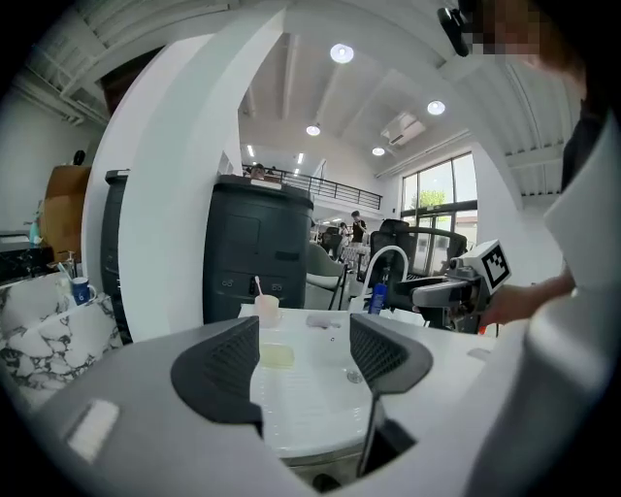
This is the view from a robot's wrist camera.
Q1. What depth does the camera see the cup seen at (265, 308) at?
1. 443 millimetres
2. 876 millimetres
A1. 1. 443 millimetres

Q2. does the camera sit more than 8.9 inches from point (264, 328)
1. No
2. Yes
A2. 2. Yes

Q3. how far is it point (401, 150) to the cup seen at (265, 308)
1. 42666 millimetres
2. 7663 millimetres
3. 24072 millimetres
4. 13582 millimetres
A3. 2. 7663 millimetres

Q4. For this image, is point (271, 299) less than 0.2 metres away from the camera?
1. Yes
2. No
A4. 2. No

